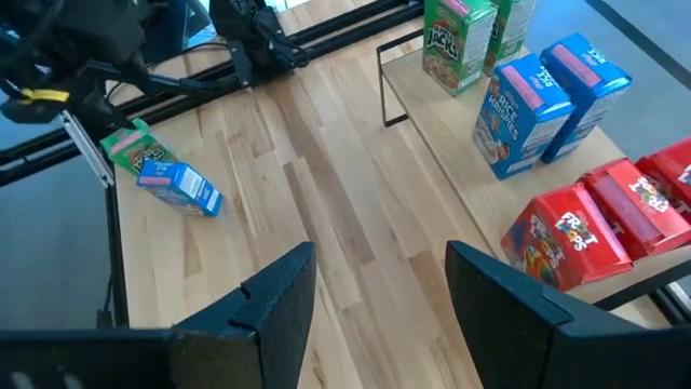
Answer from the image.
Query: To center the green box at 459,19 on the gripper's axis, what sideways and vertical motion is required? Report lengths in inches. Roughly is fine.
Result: It's 4 inches to the right and 4 inches up.
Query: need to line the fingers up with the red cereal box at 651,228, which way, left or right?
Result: It's right for the red cereal box at 651,228.
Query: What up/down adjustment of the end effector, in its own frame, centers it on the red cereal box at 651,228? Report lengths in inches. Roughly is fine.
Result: The gripper should go 2 inches down.
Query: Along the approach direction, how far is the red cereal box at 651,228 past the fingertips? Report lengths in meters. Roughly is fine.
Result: Around 0.13 meters forward.
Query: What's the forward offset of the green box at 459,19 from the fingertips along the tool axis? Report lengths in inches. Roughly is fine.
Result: Roughly 13 inches ahead of the tips.
